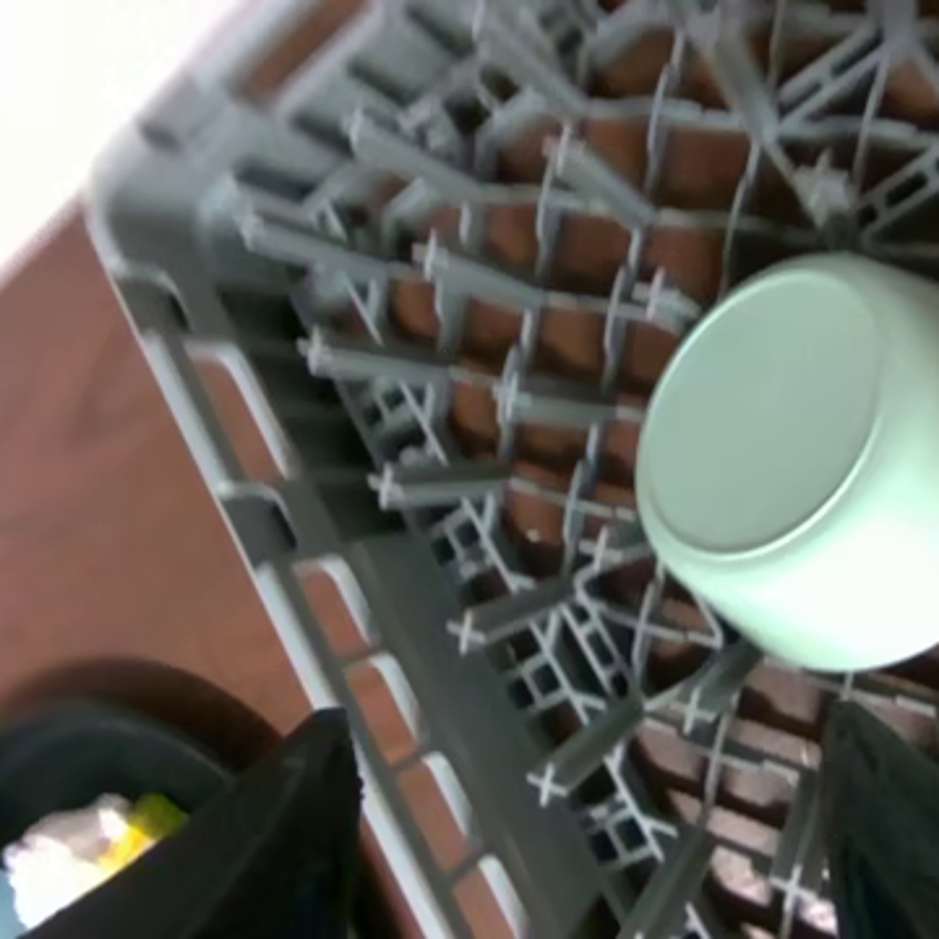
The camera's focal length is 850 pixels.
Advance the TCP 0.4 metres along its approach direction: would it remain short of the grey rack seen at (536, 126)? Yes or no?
no
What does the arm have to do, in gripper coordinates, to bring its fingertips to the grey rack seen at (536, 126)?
It's 24 millimetres left, 54 millimetres up and 298 millimetres forward.
